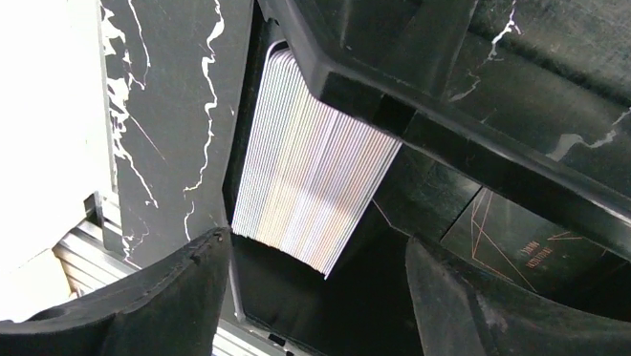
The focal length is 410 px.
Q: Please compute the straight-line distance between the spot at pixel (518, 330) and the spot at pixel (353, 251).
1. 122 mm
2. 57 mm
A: 1
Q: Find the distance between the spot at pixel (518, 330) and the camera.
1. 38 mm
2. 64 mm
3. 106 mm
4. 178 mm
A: 2
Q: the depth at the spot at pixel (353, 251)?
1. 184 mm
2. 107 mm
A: 1
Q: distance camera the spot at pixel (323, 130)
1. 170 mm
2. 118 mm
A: 2
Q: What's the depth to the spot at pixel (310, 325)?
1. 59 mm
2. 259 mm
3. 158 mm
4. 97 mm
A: 3
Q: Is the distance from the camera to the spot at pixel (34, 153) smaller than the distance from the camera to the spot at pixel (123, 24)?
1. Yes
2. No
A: 2
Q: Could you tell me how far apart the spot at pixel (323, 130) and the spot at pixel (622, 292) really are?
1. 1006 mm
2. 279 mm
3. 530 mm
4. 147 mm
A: 4
